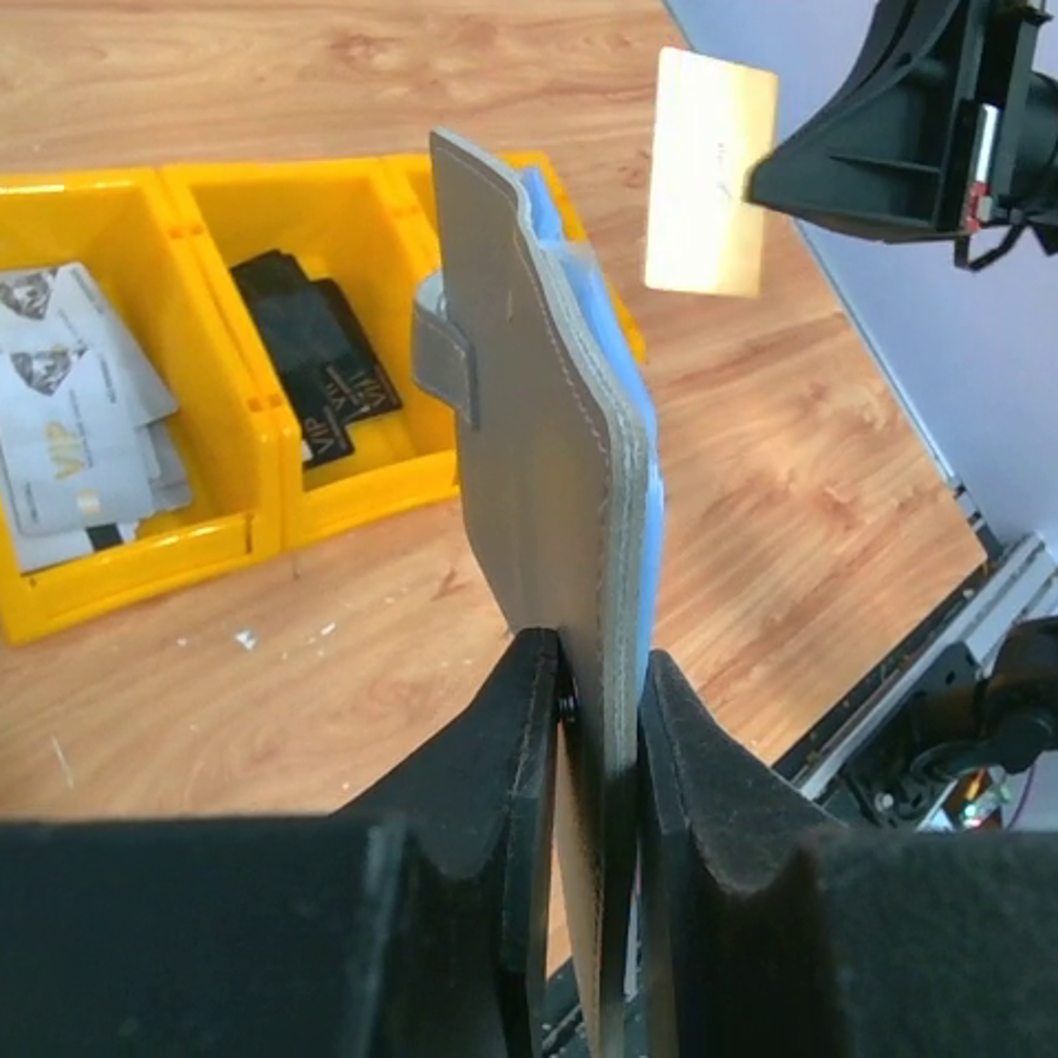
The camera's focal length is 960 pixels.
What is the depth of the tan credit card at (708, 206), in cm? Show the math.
Real size ≈ 8.2 cm
Endpoints: (702, 291), (719, 60)
Size in the image = sqrt((719 - 702)^2 + (291 - 60)^2) = 232 px
Distance from the camera = focal length * real size / size in the image = 960 * 8.2 / 232 = 33.9 cm
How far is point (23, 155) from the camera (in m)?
0.477
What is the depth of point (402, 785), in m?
0.088
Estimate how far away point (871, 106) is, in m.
0.372
